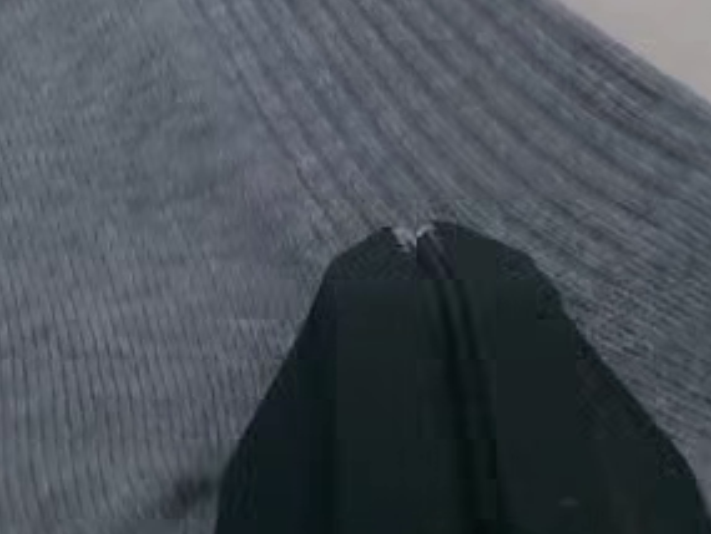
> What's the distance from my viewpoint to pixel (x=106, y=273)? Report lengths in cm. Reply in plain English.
The depth at pixel (x=106, y=273) is 9.9 centimeters.
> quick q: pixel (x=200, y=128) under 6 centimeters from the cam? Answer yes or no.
no
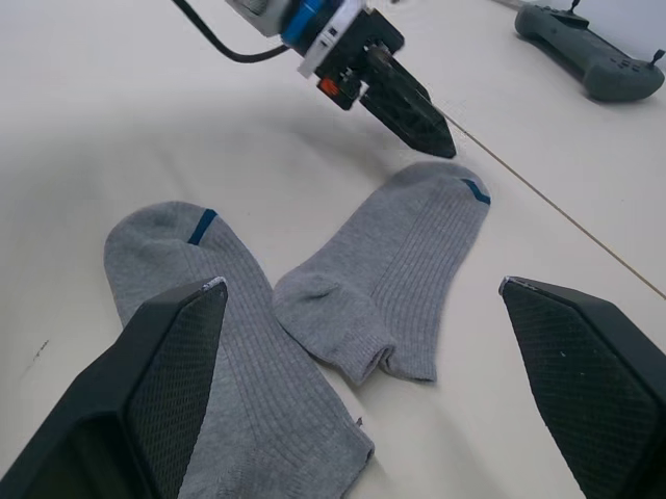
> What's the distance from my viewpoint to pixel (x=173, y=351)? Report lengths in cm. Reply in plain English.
The depth at pixel (x=173, y=351) is 7.0 centimeters.
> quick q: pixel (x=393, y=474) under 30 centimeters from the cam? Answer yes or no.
yes
